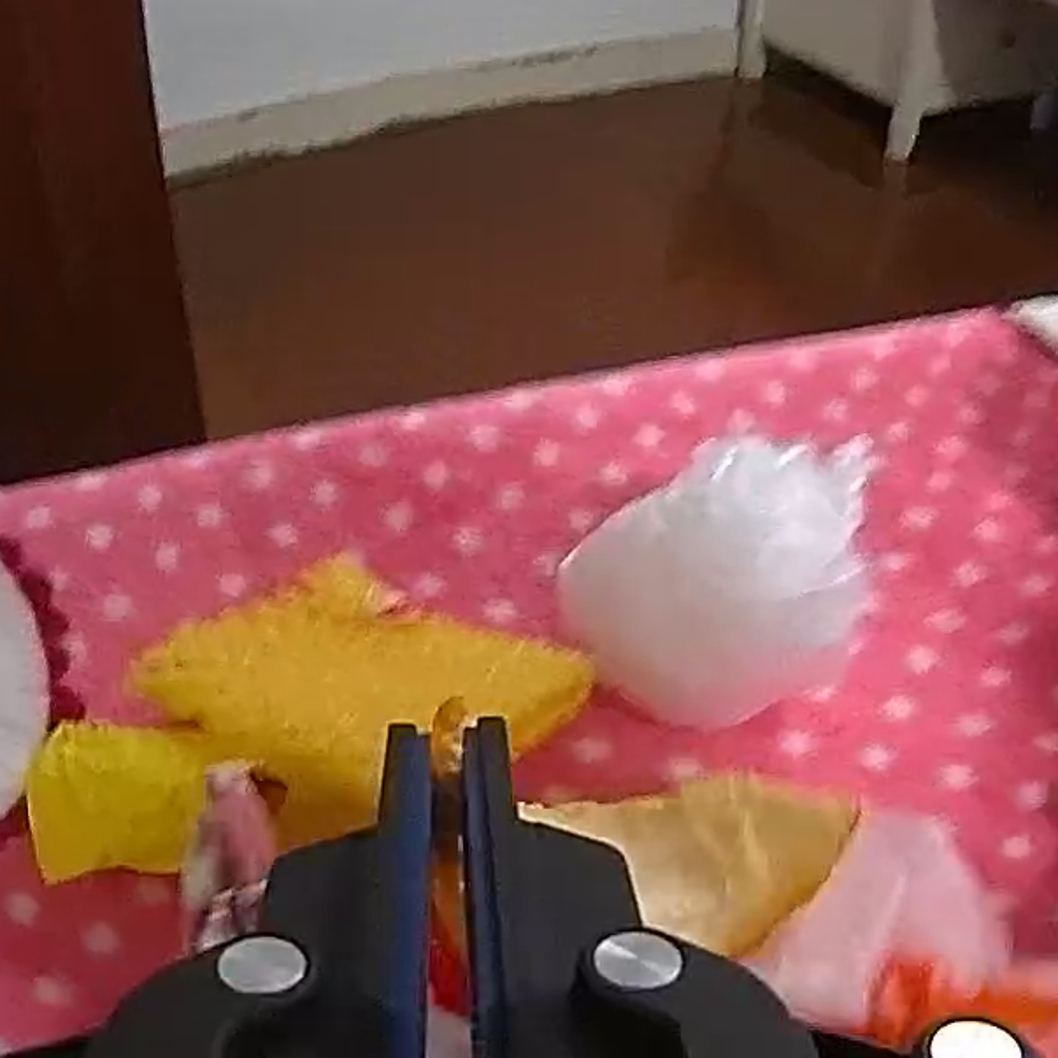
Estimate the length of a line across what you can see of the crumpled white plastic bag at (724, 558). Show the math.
Actual size ≈ 5.2 cm
Endpoints: (685, 465), (786, 701)
Apparent size = sqrt((786 - 685)^2 + (701 - 465)^2) = 257 px
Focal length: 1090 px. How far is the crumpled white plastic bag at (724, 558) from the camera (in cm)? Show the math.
Depth = focal length * actual size / apparent size = 1090 * 5.2 / 257 = 22.1 cm
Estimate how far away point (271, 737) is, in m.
0.189
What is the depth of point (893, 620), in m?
0.249
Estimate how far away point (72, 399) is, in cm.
74.8
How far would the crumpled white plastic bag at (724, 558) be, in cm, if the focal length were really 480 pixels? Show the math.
Depth = focal length * actual size / apparent size = 480 * 5.2 / 257 = 9.7 cm
